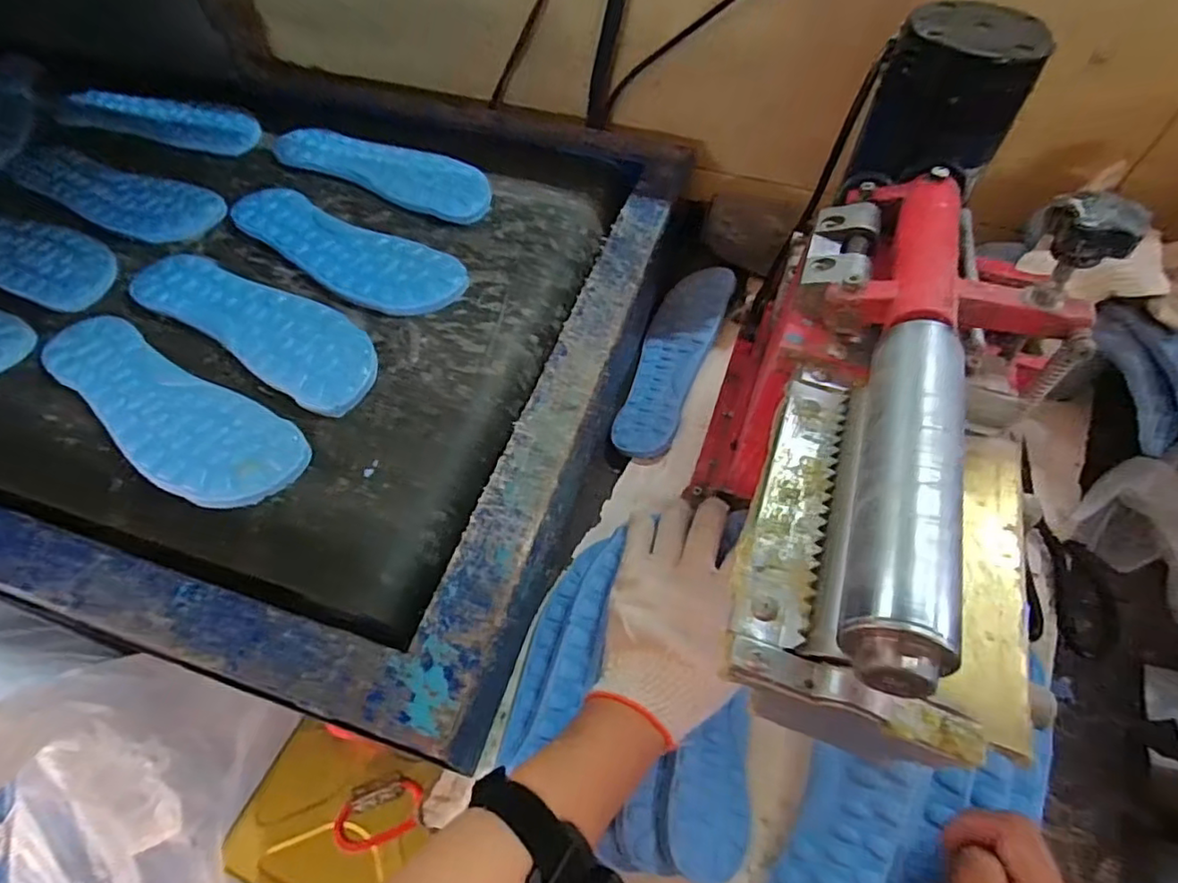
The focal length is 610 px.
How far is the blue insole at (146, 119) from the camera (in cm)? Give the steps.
Edges: (60, 104), (262, 138)
Physical size ≈ 22.3 cm
Apparent size = √((262 − 60)² + (138 − 104)²) = 205 px
Distance from the camera = focal length × physical size / apparent size = 610 × 22.3 / 205 = 66.4 cm
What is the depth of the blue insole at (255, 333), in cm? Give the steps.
Edges: (160, 259), (369, 391)
Physical size ≈ 19.8 cm
Apparent size = √((369 − 160)² + (391 − 259)²) = 247 px
Distance from the camera = focal length × physical size / apparent size = 610 × 19.8 / 247 = 48.9 cm
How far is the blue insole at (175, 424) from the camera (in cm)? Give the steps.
Edges: (44, 344), (282, 490)
Physical size ≈ 20.1 cm
Apparent size = √((282 − 44)² + (490 − 344)²) = 279 px
Distance from the camera = focal length × physical size / apparent size = 610 × 20.1 / 279 = 43.9 cm
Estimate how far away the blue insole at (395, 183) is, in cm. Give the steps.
Edges: (274, 140), (490, 205)
Physical size ≈ 22.5 cm
Apparent size = √((490 − 274)² + (205 − 140)²) = 226 px
Distance from the camera = focal length × physical size / apparent size = 610 × 22.5 / 226 = 60.7 cm
